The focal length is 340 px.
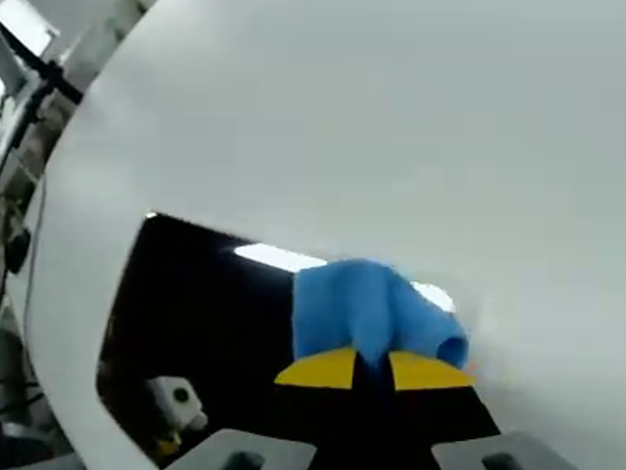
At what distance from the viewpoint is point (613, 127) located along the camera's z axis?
0.369 ft

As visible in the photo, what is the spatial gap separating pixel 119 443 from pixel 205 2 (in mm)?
561

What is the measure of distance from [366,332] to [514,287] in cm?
6.4

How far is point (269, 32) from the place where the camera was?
0.28m

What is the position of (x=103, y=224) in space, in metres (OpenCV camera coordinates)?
(-0.208, -0.004, 0.291)

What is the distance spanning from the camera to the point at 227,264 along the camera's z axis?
18.6 cm

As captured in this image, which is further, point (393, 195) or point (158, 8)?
point (158, 8)

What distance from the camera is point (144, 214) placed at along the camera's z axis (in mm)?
257

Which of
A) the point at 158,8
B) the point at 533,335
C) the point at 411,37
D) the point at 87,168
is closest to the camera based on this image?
the point at 533,335

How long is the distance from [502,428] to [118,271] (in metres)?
0.28

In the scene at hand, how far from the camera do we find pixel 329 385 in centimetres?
8.5

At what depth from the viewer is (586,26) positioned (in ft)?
0.43

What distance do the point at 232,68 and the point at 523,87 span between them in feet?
0.80

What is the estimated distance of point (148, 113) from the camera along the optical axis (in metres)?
0.33

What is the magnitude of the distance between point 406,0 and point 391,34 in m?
0.05

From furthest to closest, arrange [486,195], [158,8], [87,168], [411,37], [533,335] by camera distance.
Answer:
[158,8]
[87,168]
[411,37]
[486,195]
[533,335]

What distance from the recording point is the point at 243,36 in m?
0.30

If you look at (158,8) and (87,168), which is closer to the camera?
(87,168)

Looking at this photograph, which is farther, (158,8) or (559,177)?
(158,8)

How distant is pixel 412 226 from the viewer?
0.15m

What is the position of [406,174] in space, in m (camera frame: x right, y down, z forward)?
(0.046, -0.029, 0.160)

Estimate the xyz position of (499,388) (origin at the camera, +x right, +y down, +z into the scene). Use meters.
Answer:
(0.070, 0.063, 0.109)
